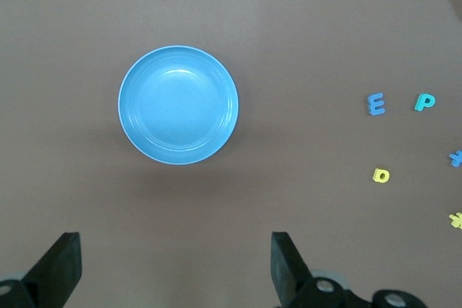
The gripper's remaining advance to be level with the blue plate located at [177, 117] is 0.392 metres.
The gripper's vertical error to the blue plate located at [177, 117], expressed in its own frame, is 0.028 metres up.
